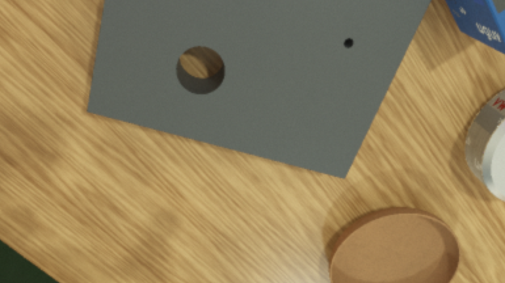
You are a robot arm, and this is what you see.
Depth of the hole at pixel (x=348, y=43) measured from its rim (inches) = 0.4 inches
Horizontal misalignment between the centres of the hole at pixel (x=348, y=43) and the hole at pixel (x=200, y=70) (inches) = 3.5 inches
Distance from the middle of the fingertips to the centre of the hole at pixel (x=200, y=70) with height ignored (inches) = 0.5 inches
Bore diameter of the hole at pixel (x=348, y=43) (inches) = 0.2 inches
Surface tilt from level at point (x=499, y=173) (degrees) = 1°
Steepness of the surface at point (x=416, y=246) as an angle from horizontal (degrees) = 0°
